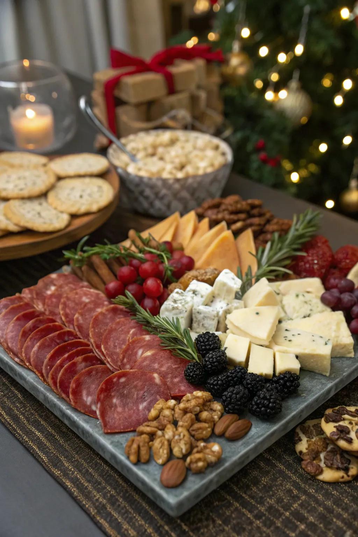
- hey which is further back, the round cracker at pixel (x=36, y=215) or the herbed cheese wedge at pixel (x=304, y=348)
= round cracker
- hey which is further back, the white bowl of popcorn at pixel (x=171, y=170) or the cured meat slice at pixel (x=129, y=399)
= white bowl of popcorn
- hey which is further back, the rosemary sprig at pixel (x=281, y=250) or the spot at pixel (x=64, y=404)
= rosemary sprig at pixel (x=281, y=250)
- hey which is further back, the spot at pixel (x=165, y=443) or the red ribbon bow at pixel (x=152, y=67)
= red ribbon bow at pixel (x=152, y=67)
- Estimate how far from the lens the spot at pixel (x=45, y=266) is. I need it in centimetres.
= 81.1
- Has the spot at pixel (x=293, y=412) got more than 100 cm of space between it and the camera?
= No.
